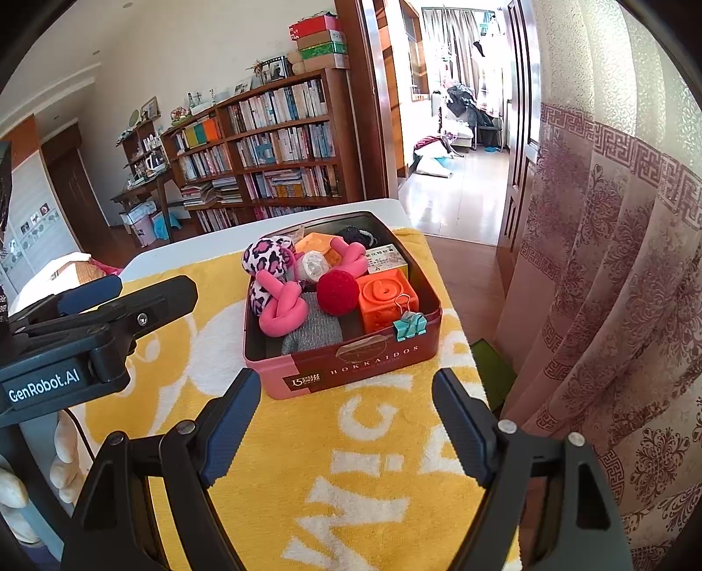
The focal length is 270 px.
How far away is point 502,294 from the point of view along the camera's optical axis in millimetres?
1211

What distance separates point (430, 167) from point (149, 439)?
312.8 cm

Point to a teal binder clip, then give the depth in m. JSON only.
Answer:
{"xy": [410, 325], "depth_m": 0.207}

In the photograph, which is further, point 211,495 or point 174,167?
point 174,167

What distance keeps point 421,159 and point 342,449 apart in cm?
312.8

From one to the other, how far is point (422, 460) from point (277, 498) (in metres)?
0.118

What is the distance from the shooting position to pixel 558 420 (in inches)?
11.99

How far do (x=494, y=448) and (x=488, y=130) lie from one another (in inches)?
185.24

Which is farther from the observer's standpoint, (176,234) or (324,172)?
(176,234)

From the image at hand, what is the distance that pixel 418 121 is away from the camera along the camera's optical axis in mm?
2755

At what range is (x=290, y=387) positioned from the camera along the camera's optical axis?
0.227m

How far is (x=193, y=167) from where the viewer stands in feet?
5.837

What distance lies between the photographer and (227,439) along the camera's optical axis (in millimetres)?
74

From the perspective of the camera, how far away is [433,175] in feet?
8.551

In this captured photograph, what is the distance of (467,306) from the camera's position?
3.944 ft

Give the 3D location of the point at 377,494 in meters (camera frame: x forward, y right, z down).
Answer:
(0.160, 0.024, 0.144)

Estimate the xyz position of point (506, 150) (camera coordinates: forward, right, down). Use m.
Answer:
(3.304, 2.630, -2.421)
